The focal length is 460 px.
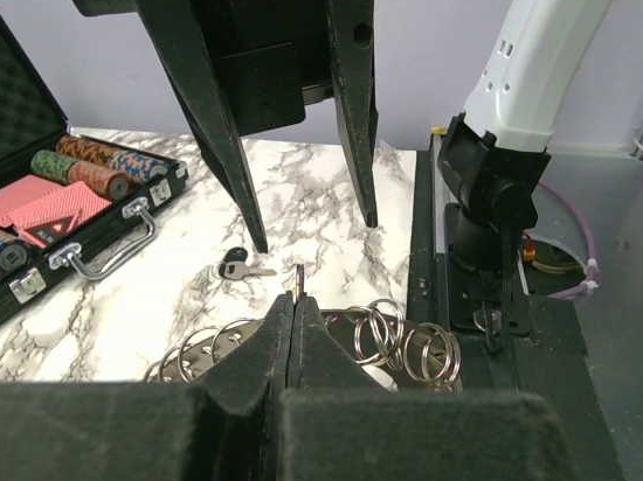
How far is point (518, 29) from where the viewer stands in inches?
12.99

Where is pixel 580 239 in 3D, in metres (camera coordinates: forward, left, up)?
(0.509, -0.288, 0.000)

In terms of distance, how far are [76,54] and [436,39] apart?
1.858ft

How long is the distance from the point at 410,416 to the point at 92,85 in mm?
876

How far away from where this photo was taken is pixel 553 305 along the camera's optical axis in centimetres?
42.9

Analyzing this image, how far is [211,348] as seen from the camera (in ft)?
1.26

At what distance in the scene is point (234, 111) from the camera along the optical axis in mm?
237

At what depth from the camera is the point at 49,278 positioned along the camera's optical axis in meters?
0.44

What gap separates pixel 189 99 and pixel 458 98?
1.888 feet

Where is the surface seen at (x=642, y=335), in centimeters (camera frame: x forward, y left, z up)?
(40.0, -28.2, -8.4)

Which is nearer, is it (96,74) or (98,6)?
(98,6)

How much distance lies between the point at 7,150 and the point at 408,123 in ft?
1.87

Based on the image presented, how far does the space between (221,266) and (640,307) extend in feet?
1.34

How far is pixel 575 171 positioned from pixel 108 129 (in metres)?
0.76

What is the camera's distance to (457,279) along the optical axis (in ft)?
1.48

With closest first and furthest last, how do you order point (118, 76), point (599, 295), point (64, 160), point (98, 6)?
point (98, 6) < point (599, 295) < point (64, 160) < point (118, 76)

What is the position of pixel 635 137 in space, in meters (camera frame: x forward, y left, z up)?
(0.648, -0.443, 0.146)

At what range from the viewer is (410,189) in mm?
597

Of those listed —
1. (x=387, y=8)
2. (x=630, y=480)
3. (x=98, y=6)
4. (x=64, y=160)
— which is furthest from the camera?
(x=387, y=8)

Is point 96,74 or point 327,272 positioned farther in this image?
point 96,74

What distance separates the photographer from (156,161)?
1.886ft

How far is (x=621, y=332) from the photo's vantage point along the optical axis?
1.324ft

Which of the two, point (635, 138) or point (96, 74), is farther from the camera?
point (96, 74)
